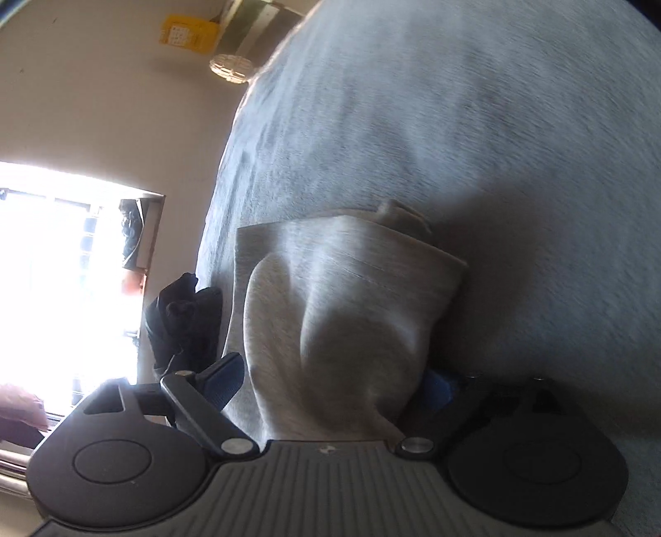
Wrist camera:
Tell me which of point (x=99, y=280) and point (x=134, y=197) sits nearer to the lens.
point (x=134, y=197)
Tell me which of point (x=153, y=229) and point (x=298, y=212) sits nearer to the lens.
point (x=298, y=212)
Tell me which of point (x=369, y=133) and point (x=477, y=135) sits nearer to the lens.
point (x=477, y=135)
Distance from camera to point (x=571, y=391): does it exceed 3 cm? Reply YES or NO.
YES
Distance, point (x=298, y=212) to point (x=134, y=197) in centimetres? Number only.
139.9
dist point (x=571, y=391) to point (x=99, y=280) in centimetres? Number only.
211.3
